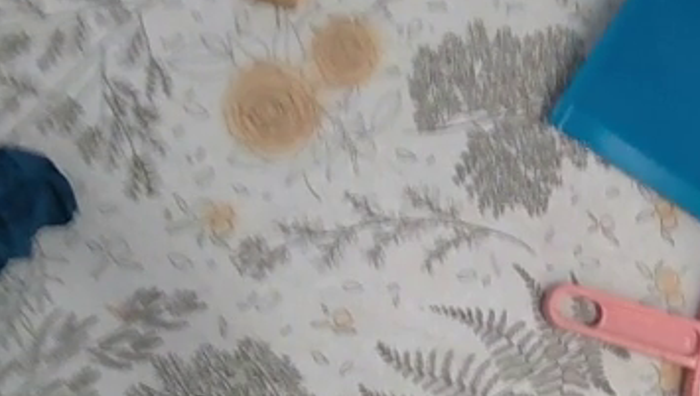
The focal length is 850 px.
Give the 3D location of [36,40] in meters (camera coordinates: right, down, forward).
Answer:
(-0.122, -0.060, 0.366)

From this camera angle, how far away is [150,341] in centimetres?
35.4

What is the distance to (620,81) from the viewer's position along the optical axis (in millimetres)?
398

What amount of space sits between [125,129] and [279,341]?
10.6 cm

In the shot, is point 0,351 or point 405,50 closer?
point 0,351

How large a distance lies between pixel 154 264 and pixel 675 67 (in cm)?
25.7

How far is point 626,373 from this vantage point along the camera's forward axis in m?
0.380

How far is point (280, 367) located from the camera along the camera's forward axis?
0.359 meters

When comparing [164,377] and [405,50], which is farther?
[405,50]

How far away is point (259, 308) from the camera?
362 millimetres

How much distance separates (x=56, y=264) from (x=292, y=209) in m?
0.095

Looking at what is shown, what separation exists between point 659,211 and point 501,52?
107 mm

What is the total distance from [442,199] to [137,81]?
0.135 metres

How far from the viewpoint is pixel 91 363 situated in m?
0.349

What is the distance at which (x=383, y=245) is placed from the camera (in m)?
0.373

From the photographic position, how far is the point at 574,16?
1.317 ft

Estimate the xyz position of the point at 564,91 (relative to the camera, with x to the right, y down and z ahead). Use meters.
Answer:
(0.098, -0.048, 0.385)

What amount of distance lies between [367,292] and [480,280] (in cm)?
5.1

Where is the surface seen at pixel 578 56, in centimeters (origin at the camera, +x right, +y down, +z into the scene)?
(10.8, -6.7, 39.9)

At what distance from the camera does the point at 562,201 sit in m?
0.388

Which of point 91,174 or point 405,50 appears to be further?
point 405,50
